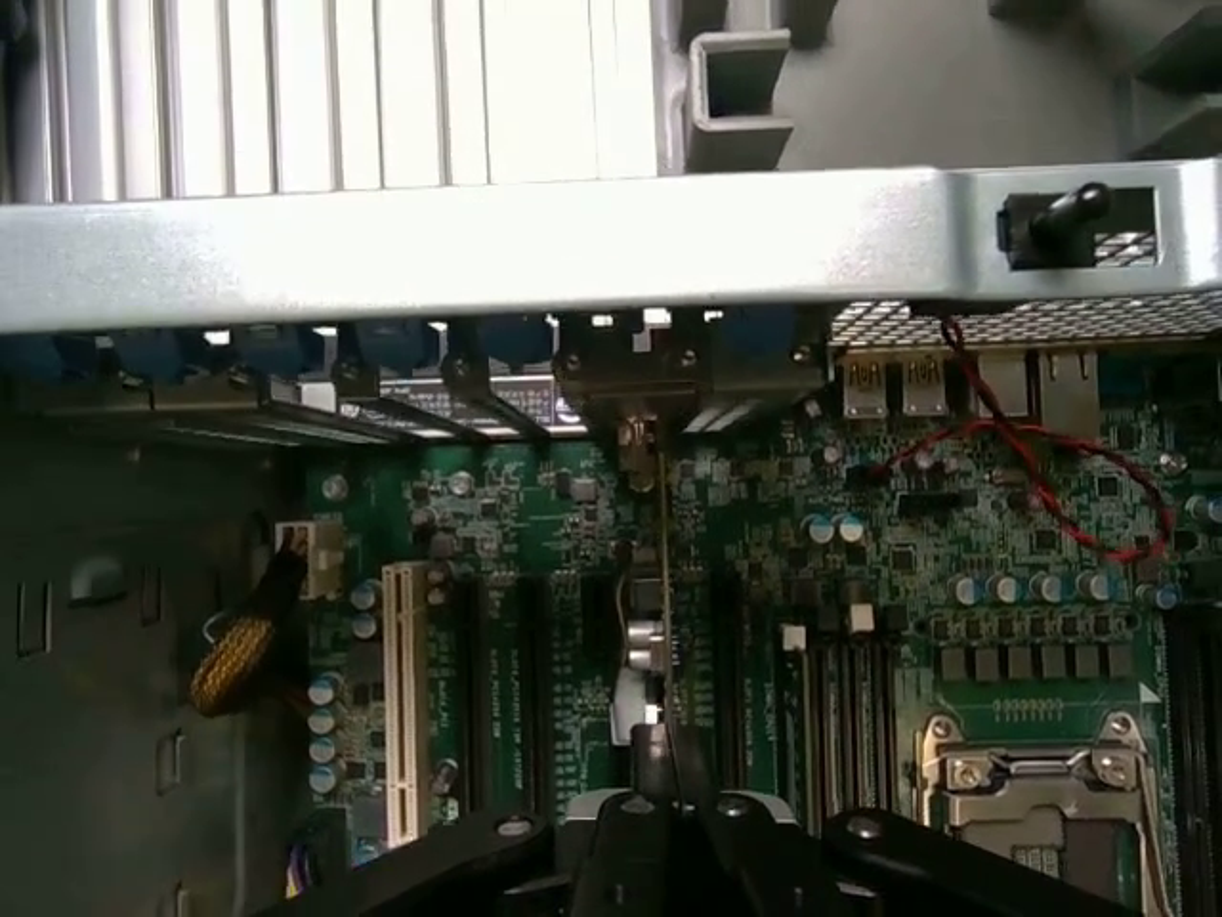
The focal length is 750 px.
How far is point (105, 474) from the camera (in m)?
0.165
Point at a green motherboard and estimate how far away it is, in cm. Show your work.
Location: (898, 644)
Edges: (310, 618), (1168, 674)
Size in the image = sqrt((1168 - 310)**2 + (674 - 618)**2) = 860 px
Actual size ~ 27.6 cm
Depth = focal length * actual size / size in the image = 750 * 27.6 / 860 = 24.1 cm
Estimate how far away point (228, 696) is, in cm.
18.2
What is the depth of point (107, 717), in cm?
16.4
